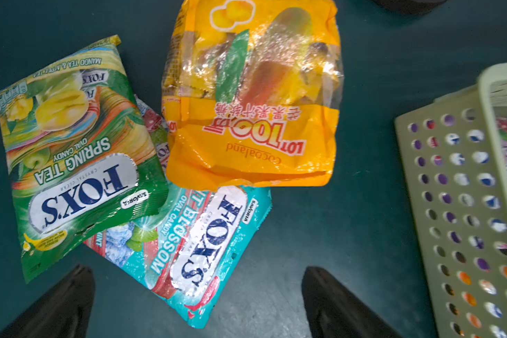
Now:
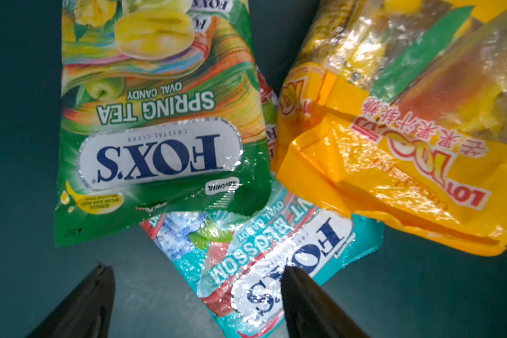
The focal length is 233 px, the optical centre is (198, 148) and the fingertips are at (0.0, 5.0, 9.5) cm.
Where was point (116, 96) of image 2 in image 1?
[46, 161]
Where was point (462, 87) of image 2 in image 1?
[272, 76]
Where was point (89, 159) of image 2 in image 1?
[37, 212]
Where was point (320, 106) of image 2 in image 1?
[184, 121]
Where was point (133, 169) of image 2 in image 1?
[67, 208]
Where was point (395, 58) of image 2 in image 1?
[220, 74]
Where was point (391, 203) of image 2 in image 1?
[248, 170]
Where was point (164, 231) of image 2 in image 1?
[109, 247]
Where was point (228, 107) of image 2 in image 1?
[120, 144]
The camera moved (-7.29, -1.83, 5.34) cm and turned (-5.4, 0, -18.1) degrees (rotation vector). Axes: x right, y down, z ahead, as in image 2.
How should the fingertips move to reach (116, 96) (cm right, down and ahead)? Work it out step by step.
In image 1: (46, 161)
Lens distortion: small
Without the rotation = (46, 161) rotated by (5.4, 0, 18.1) degrees = (52, 91)
Disparity in x = 52 − 116 = -64 px
Pixels from centre = 52 − 198 = -146 px
Depth = (focal length × move right − pixels from centre × move ahead) / disparity = (233 × (-7.29) − (-146) × 5.34) / (-64) = (-1698.57 − (-779.64)) / (-64) = -918.93 / (-64) = 14.4 cm
Right of the camera ≈ -5.1 cm
Down from the camera ≈ -3.0 cm
Offset = (right, down, depth) − fingertips = (-5.1, -3.0, 14.4) − (0.0, 5.0, 9.5) = (-5.1, -8.0, 4.9) cm
Is that point where the fingertips would close? no
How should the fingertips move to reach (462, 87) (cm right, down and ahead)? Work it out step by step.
In image 1: (272, 76)
Lens distortion: small
Without the rotation = (272, 76) rotated by (5.4, 0, 18.1) degrees = (297, 79)
Disparity in x = 297 − 462 = -165 px
Pixels from centre = 297 − 198 = 99 px
Depth = (focal length × move right − pixels from centre × move ahead) / disparity = (233 × (-7.29) − 99 × 5.34) / (-165) = (-1698.57 − 528.66) / (-165) = -2227.23 / (-165) = 13.5 cm
Right of the camera ≈ 15.5 cm
Down from the camera ≈ -3.3 cm
Offset = (right, down, depth) − fingertips = (15.5, -3.3, 13.5) − (0.0, 5.0, 9.5) = (15.5, -8.3, 4.0) cm
Is that point where the fingertips would close? no
